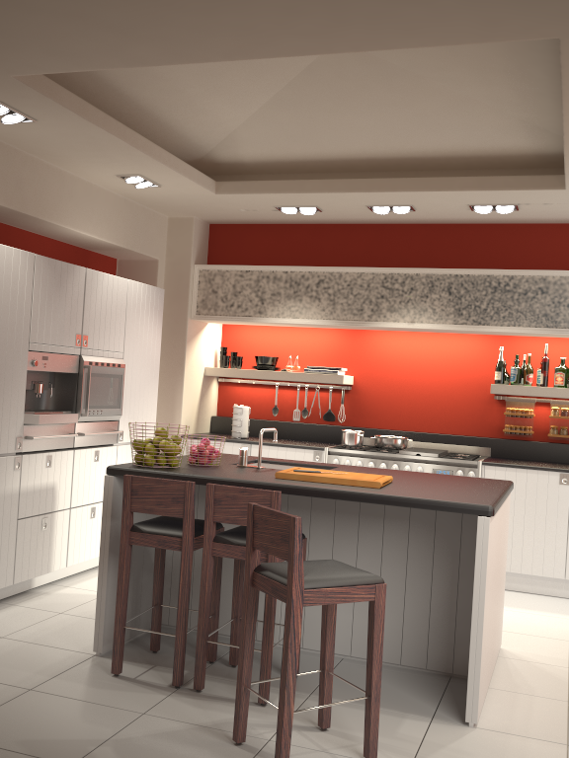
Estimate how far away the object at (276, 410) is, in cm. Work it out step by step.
Endpoints: (298, 385), (298, 422)
True span ≈ 36.0 cm
Span in pixels = 422 − 385 = 37 px
Focal length ≈ 880 px
Depth = focal length × true span ÷ span in pixels = 880 × 36.0 ÷ 37 = 856.2 cm
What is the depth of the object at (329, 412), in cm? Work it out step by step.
Endpoints: (330, 388), (333, 422)
True span ≈ 31.6 cm
Span in pixels = √((333 − 330)² + (422 − 388)²) = 34 px
Depth = focal length × true span ÷ span in pixels = 880 × 31.6 ÷ 34 = 817.9 cm
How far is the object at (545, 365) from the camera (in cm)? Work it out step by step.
Endpoints: (546, 343), (543, 386)
True span ≈ 36.6 cm
Span in pixels = √((546 − 543)² + (386 − 343)²) = 43 px
Depth = focal length × true span ÷ span in pixels = 880 × 36.6 ÷ 43 = 749.0 cm
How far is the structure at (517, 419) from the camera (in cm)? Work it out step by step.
Endpoints: (519, 398), (519, 436)
True span ≈ 33.1 cm
Span in pixels = 436 − 398 = 38 px
Depth = focal length × true span ÷ span in pixels = 880 × 33.1 ÷ 38 = 766.5 cm
